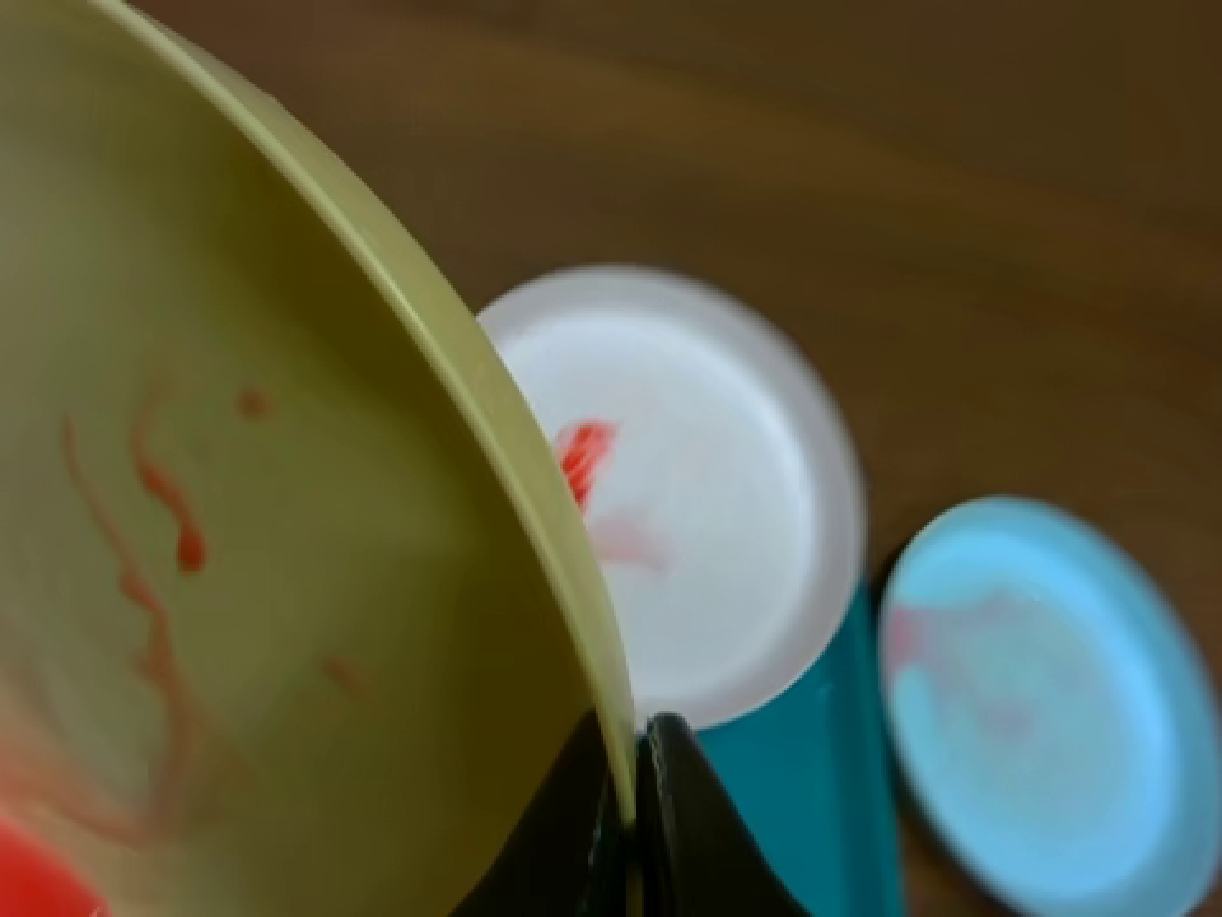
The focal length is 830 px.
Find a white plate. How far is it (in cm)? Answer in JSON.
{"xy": [683, 408], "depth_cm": 37.3}
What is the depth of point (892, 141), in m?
0.553
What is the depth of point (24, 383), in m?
0.113
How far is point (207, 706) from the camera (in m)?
0.122
